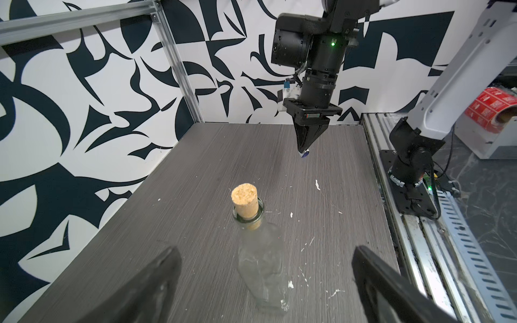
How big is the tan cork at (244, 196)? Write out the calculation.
Physical span ~ 2.8 cm
Opposite edges: (243, 184), (246, 218)
Span in pixels = sqrt((246 - 243)**2 + (218 - 184)**2) = 34 px
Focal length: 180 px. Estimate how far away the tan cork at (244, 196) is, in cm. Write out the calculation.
Depth = focal length * physical span / span in pixels = 180 * 2.8 / 34 = 14.8 cm
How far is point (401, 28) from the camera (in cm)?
52.4
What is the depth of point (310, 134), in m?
0.340
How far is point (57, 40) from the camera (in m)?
0.406
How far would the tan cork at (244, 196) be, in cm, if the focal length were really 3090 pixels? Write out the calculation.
Depth = focal length * physical span / span in pixels = 3090 * 2.8 / 34 = 254.5 cm
